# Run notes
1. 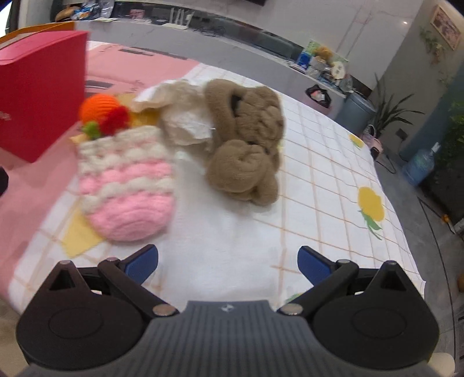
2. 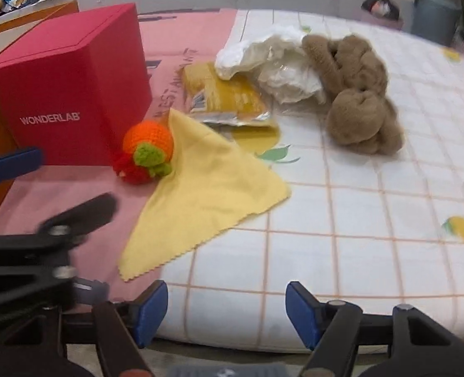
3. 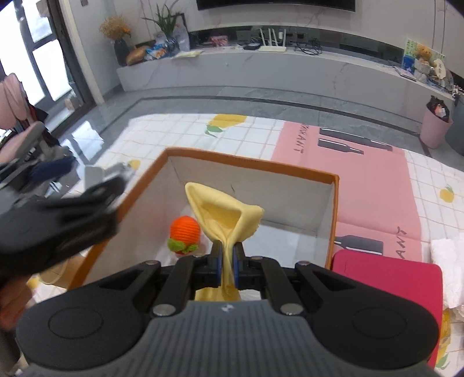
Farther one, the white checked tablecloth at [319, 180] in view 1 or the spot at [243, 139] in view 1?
the white checked tablecloth at [319, 180] in view 1
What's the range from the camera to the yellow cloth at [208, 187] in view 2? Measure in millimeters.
It's 236 mm away.
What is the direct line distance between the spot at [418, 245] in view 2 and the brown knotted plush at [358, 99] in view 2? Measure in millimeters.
Approximately 133 mm.
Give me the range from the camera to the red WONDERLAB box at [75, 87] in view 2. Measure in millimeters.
That's 205 mm.
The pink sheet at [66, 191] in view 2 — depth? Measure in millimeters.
About 252 mm from the camera.
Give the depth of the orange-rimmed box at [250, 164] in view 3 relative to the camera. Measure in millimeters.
240 mm or so.
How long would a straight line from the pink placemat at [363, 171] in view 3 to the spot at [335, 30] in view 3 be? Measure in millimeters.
Roughly 1487 mm in a straight line.
